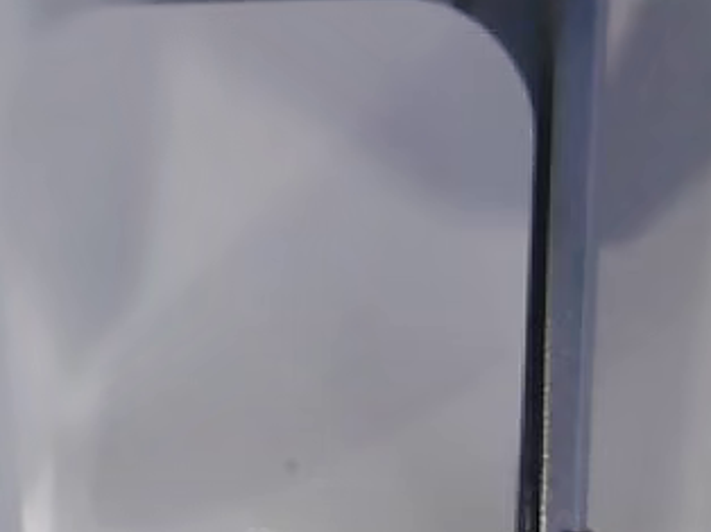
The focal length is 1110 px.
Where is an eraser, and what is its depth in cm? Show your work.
Location: (268, 422)
Edge pixels: (21, 472), (517, 472)
Apparent size = 517 - 21 = 496 px
Real size ~ 6.3 cm
Distance = focal length * real size / apparent size = 1110 * 6.3 / 496 = 14.1 cm
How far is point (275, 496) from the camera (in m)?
0.140
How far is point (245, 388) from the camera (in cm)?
13.7
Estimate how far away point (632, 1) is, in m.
0.150
